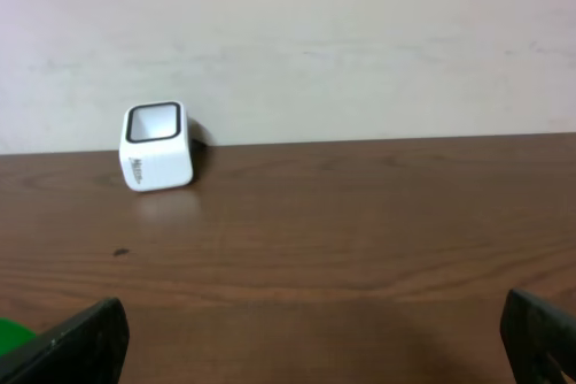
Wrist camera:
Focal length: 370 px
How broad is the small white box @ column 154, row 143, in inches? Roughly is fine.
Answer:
roughly 3 in
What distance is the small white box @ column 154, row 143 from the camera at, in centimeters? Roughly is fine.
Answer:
roughly 47 cm
